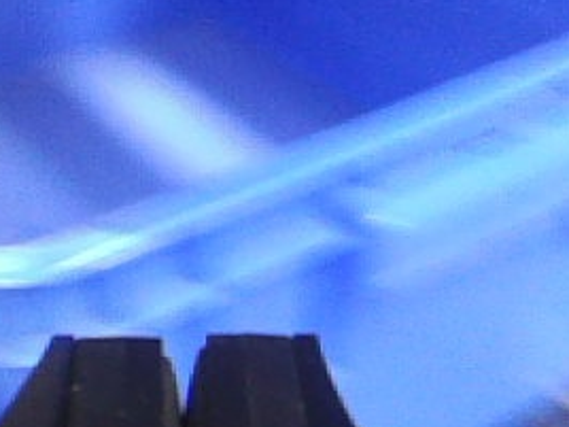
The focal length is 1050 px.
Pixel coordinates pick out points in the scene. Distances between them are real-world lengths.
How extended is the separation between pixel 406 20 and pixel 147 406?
47.4 centimetres

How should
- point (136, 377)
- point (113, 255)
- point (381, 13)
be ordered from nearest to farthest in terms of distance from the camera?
point (136, 377)
point (113, 255)
point (381, 13)

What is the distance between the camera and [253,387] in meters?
0.100

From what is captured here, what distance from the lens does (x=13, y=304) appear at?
0.251m

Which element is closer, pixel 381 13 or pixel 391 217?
pixel 391 217

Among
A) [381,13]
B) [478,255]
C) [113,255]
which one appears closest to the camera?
[113,255]

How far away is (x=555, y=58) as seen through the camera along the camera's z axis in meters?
0.325

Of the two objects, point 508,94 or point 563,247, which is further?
point 563,247

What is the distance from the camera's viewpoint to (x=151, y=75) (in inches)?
25.67

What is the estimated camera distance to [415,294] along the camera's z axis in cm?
33.8

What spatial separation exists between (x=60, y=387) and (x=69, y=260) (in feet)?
0.499

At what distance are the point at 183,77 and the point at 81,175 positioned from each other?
0.112 m

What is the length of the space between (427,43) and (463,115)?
25.2 cm

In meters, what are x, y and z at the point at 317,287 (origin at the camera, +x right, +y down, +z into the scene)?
(0.009, 0.021, 0.311)

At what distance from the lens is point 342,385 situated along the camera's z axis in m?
0.341

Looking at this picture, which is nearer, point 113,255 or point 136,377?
point 136,377

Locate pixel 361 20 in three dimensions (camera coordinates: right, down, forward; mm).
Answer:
(43, -107, 580)

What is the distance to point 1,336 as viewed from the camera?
0.254m

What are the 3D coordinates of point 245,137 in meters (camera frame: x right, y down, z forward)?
(-0.022, -0.044, 0.600)

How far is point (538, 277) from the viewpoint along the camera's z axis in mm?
377

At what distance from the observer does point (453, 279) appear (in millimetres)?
346

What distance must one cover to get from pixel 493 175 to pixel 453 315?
6.3cm
